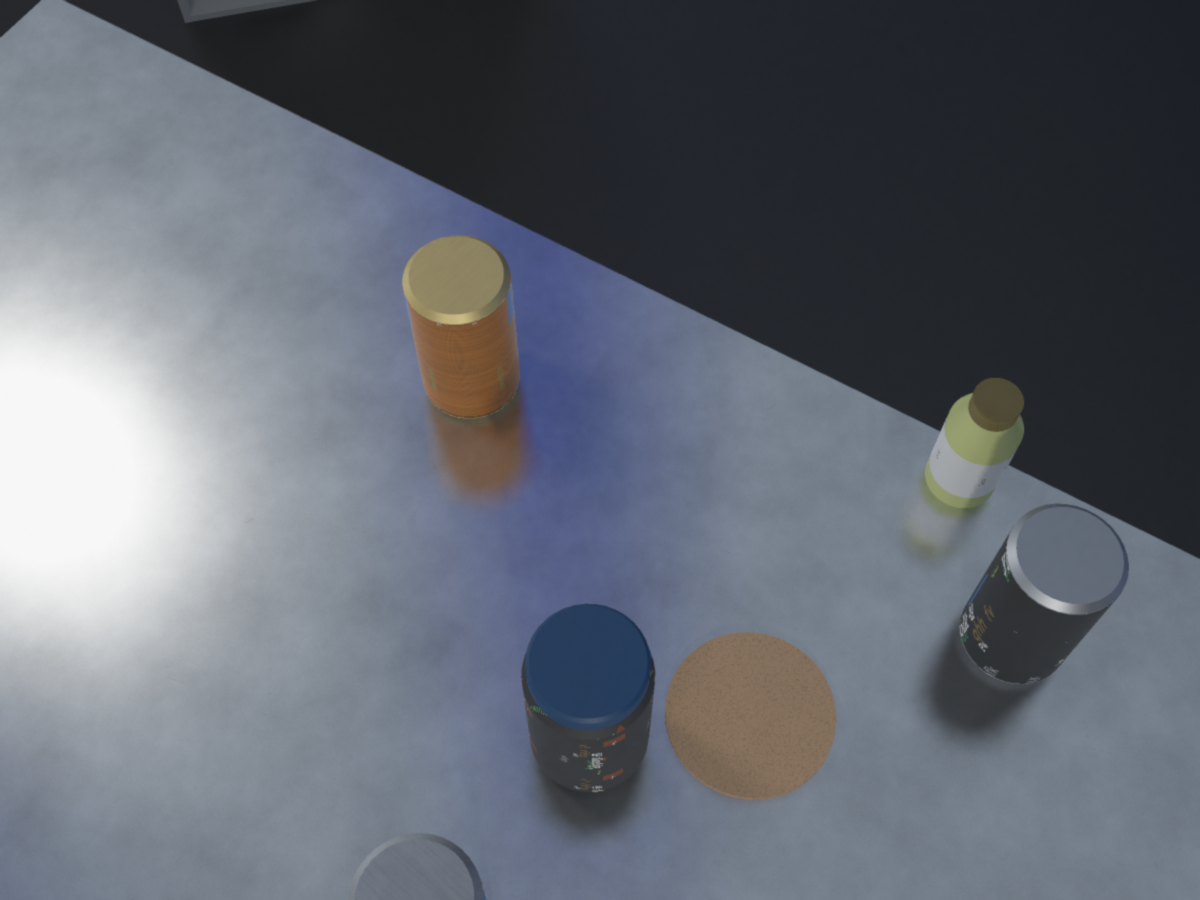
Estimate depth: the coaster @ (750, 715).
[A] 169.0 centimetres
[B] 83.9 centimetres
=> [B]
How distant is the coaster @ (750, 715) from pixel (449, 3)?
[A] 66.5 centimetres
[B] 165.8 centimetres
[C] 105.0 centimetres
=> [B]
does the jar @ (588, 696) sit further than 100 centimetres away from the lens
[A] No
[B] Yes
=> [A]
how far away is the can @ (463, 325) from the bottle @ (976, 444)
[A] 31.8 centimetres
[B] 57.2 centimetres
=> [A]
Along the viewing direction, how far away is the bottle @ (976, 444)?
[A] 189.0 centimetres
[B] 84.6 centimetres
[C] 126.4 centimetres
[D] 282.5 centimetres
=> [B]
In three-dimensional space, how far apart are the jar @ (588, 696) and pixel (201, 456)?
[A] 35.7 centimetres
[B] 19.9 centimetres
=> [A]
